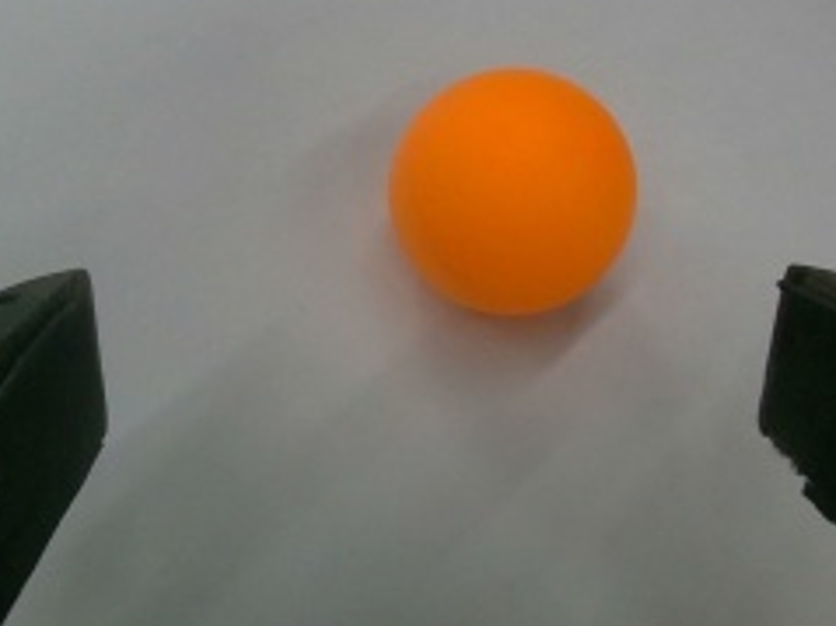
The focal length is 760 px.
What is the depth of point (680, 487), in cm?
12.5
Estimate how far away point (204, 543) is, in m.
0.115
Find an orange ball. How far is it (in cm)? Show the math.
Pixel: (512, 162)
Edges: (390, 192), (634, 192)
Apparent size = 634 − 390 = 244 px
True size ≈ 3.7 cm
Distance from the camera = focal length × true size ÷ apparent size = 760 × 3.7 ÷ 244 = 11.5 cm
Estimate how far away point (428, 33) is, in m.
0.167
